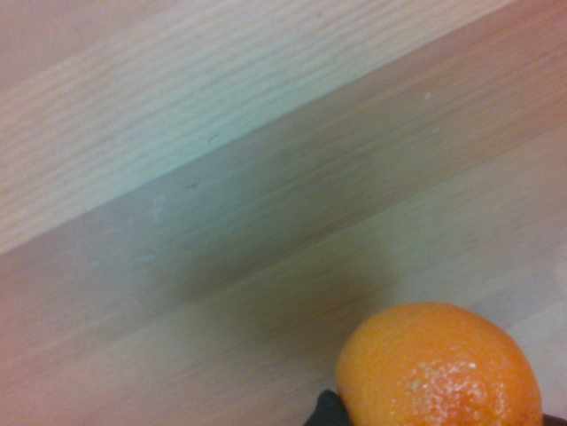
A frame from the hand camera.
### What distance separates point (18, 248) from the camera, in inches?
It's about 5.8 in away.

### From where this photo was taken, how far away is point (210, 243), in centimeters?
Maybe 15.3 cm.

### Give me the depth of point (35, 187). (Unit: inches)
5.7 in from the camera.

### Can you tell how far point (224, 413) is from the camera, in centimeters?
About 16.3 cm from the camera.

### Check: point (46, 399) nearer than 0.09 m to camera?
no

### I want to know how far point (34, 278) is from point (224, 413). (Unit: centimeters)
Best guess: 6.8 cm.

